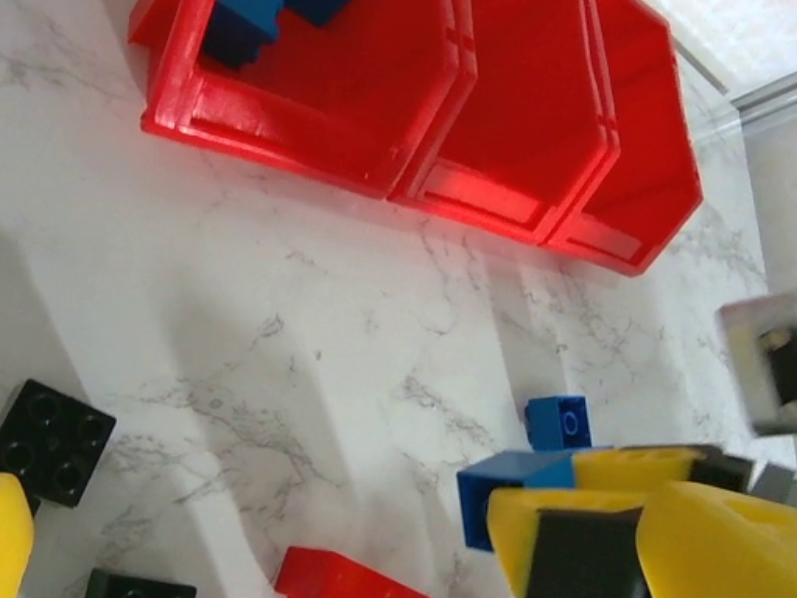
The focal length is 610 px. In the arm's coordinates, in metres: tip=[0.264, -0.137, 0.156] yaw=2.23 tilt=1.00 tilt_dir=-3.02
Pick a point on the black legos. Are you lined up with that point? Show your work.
Black legos: at (49, 438)
Going straight down, the gripper lands at: (85, 500)
Gap right in the picture: about -0.014 m
Gap up in the picture: about 0.018 m
Picture right, in the arm's axes = (cos(yaw), sin(yaw)) = (cos(2.23), sin(2.23)) = (-0.612, 0.790)
Picture up, in the arm's axes = (-sin(yaw), cos(yaw)) = (-0.790, -0.612)
Move = gap right * picture right + gap up * picture up = -0.014 * (-0.612, 0.790) + 0.018 * (-0.790, -0.612) = (-0.006, -0.022) m
New position = tip + move = (0.264, -0.137) + (-0.006, -0.022) = (0.258, -0.159) m
Distance to move = sqrt((-0.006)^2 + (-0.022)^2) = 0.023 m
Lined up (within 0.02 m)? 0.023 >= 0.02, so no
